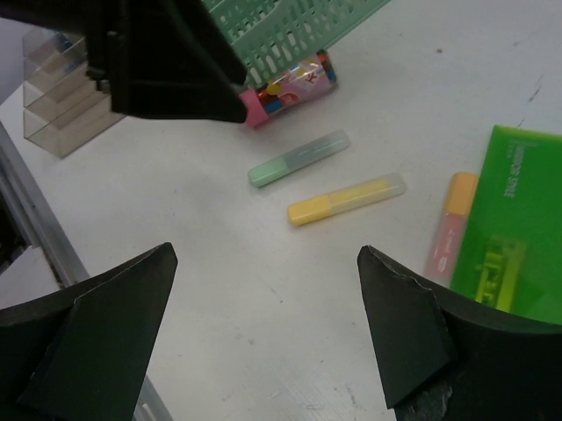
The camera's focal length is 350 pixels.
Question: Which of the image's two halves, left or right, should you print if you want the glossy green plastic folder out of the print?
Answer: Left.

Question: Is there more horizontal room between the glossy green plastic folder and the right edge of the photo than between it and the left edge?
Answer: No.

